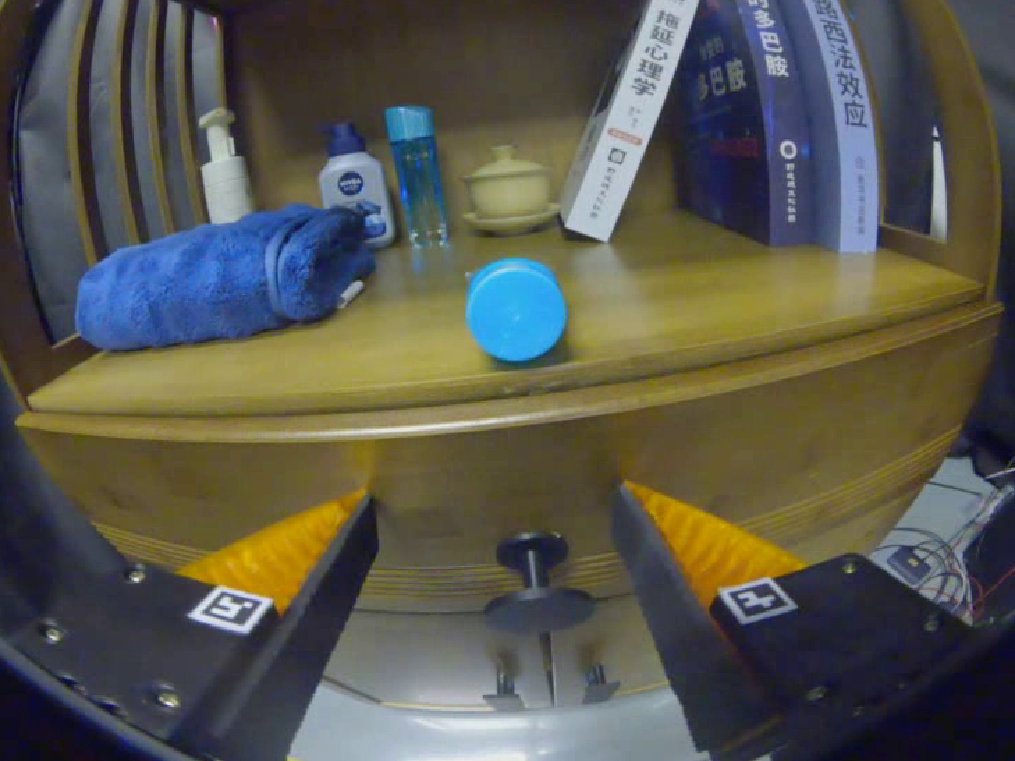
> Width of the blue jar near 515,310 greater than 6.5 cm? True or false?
False.
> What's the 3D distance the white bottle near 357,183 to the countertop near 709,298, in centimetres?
~32.3 cm.
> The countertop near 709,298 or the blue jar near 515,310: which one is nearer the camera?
The blue jar.
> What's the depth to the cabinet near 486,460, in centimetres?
~13.1 cm.
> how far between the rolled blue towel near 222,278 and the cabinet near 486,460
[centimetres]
~15.3 cm.
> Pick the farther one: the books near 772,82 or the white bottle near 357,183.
The white bottle.
